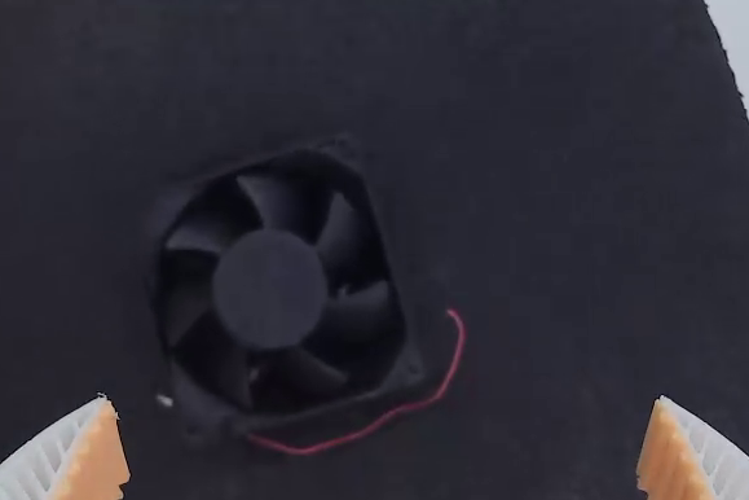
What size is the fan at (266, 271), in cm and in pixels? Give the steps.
Physical size ≈ 9.7 cm
Edge pixels: (238, 168), (305, 414)
Apparent size = √((305 − 238)² + (414 − 168)²) = 255 px
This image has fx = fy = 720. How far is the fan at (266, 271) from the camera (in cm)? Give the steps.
Depth = focal length × physical size ÷ apparent size = 720 × 9.7 ÷ 255 = 27.4 cm
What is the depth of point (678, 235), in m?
0.281
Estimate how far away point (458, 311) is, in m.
0.285
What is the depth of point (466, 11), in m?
0.285
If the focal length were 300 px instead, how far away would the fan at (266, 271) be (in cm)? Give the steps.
Depth = focal length × physical size ÷ apparent size = 300 × 9.7 ÷ 255 = 11.4 cm
